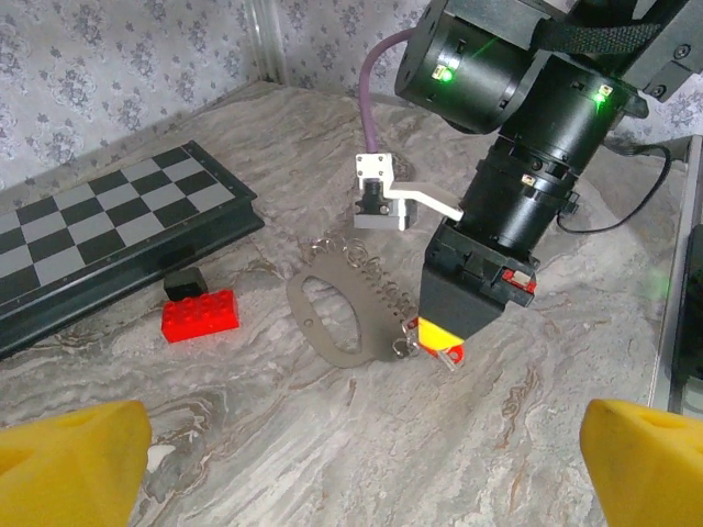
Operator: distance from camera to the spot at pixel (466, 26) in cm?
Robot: Around 21.1cm
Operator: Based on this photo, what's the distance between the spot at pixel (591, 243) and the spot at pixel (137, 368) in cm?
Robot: Around 44.6cm
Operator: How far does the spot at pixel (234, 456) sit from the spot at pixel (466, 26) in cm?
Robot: Around 30.6cm
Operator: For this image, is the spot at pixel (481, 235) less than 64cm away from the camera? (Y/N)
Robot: Y
